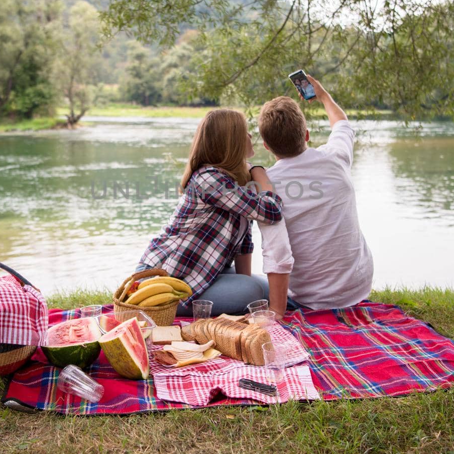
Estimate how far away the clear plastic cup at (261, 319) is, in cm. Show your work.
Opposite edges: (249, 319), (275, 319)
Actual size ≈ 14.2 cm
Size in the image = 275 − 249 = 26 px
Focal length ≈ 600 px
Distance from the camera = focal length × actual size / size in the image = 600 × 14.2 / 26 = 327.7 cm
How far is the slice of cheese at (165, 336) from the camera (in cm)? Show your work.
Opposite edges: (151, 336), (181, 334)
Actual size ≈ 16.8 cm
Size in the image = √((181 − 151)² + (336 − 334)²) = 30 px
Distance from the camera = focal length × actual size / size in the image = 600 × 16.8 / 30 = 336.0 cm
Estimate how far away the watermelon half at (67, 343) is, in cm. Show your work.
Opposite edges: (41, 346), (100, 347)
Actual size ≈ 30.0 cm
Size in the image = √((100 − 41)² + (347 − 346)²) = 59 px
Distance from the camera = focal length × actual size / size in the image = 600 × 30.0 / 59 = 305.1 cm
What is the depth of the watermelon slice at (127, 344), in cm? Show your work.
Opposite edges: (122, 322), (144, 379)
Actual size ≈ 30.1 cm
Size in the image = √((144 − 122)² + (379 − 322)²) = 61 px
Distance from the camera = focal length × actual size / size in the image = 600 × 30.1 / 61 = 296.1 cm
